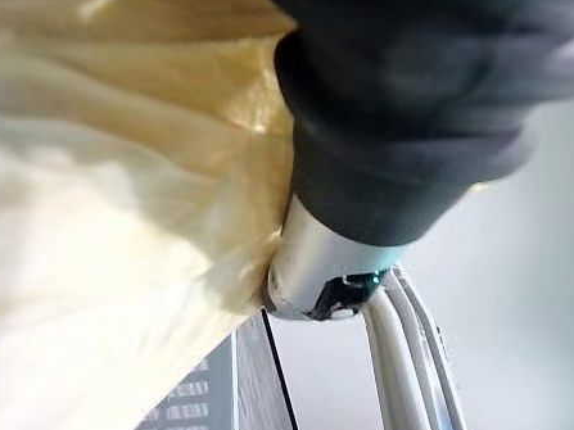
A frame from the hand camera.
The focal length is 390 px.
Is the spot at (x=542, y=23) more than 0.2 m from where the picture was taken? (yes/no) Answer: No
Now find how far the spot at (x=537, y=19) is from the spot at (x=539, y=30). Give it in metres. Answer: 0.004 m
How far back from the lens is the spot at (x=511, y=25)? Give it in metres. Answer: 0.137 m
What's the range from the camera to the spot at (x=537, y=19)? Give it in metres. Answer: 0.137 m
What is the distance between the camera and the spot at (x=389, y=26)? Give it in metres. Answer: 0.125 m
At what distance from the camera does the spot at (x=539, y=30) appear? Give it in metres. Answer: 0.140 m
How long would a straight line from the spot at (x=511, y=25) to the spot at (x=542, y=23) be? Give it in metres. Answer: 0.011 m
